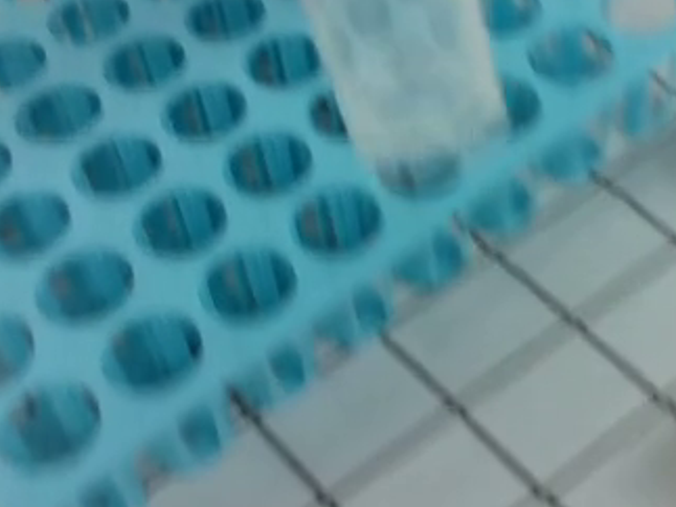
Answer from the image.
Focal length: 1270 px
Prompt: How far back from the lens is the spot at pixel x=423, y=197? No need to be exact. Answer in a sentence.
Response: The spot at pixel x=423, y=197 sits about 0.38 m away.

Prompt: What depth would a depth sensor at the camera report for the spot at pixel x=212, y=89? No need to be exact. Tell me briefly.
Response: 0.43 m from the camera.

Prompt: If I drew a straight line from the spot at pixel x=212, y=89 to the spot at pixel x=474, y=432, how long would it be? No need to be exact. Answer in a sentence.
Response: I'd say 0.14 m.

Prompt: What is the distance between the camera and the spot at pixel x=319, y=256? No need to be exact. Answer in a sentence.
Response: That's 0.37 m.

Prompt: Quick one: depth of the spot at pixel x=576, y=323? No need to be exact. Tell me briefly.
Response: Estimated at 0.41 m.

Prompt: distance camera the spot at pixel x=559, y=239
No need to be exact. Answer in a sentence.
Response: I'd estimate 0.43 m.

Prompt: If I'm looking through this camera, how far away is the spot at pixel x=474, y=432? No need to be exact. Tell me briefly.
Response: Estimated at 0.38 m.

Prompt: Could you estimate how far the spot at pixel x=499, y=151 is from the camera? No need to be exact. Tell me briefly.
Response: Roughly 0.39 m.

